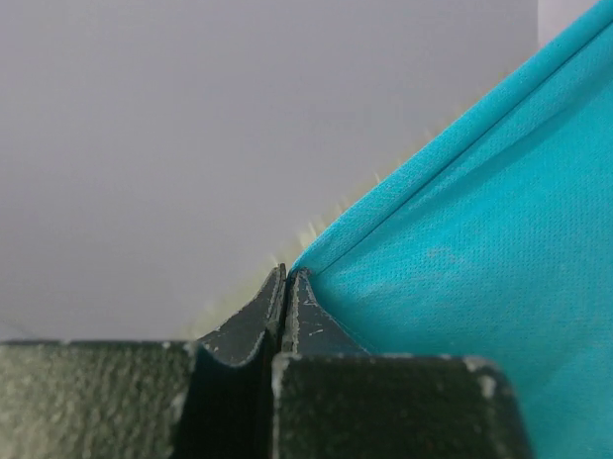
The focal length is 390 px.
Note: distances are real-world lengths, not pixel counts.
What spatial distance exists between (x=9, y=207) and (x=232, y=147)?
13.01 inches

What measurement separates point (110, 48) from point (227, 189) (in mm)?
271

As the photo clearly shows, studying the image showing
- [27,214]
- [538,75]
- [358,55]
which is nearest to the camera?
[538,75]

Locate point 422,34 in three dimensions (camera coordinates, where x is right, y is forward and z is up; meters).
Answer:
(0.222, 0.739, 0.374)

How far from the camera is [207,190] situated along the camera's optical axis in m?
0.67

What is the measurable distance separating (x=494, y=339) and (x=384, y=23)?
0.66m

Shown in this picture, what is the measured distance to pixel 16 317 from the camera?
60.3cm

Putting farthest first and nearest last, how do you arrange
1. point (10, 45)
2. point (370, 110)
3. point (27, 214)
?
point (370, 110) > point (27, 214) > point (10, 45)

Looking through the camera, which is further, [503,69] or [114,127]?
[503,69]

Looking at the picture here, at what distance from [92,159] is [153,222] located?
13.5cm

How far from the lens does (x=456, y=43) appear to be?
0.79m

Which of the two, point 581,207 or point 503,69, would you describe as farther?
point 503,69

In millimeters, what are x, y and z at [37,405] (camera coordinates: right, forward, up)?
(-22, 31, -14)

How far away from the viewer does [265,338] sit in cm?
8.3

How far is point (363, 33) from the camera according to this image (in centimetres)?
68.0

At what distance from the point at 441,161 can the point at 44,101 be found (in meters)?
0.54

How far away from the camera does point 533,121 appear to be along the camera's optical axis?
18.0cm

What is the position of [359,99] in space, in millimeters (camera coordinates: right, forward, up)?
(102, 737, 247)

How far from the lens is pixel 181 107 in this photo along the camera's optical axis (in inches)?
23.10

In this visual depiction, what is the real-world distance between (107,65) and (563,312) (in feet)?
1.89

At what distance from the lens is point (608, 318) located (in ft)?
0.58

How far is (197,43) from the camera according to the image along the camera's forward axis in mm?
560

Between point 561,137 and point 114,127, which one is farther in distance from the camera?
point 114,127
